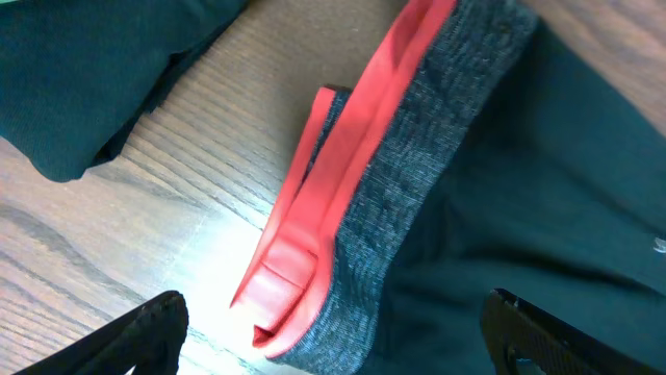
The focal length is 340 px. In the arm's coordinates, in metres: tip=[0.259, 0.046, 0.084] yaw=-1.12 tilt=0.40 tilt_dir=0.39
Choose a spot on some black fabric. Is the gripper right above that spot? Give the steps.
Black fabric: at (98, 55)
Where the gripper would land: (329, 236)
Offset right in the picture ≈ -0.102 m
Offset up in the picture ≈ 0.088 m
Picture right, in the arm's axes = (cos(yaw), sin(yaw)) = (cos(-1.12), sin(-1.12)) = (0.436, -0.900)
Picture up, in the arm's axes = (-sin(yaw), cos(yaw)) = (0.900, 0.436)
Move = offset right × picture right + offset up × picture up = -0.102 × (0.436, -0.900) + 0.088 × (0.900, 0.436) = (0.035, 0.130) m
Target = tip + move = (0.259, 0.046) + (0.035, 0.130) = (0.294, 0.176) m
Length of the move = √(0.035² + 0.130²) = 0.135 m
Lined up (within 0.02 m)? 0.135 ≥ 0.02, so no
